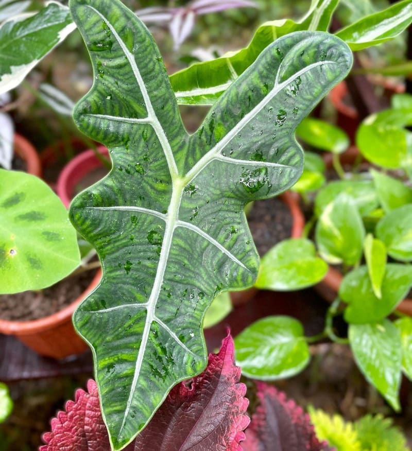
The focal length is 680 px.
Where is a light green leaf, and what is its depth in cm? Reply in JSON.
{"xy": [378, 357], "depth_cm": 68.2}
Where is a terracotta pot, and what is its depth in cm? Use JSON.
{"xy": [294, 233], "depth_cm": 81.7}
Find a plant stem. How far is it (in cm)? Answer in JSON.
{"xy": [330, 323], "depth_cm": 76.8}
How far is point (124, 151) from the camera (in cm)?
52.6
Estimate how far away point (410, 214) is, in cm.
72.0
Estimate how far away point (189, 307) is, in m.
0.52
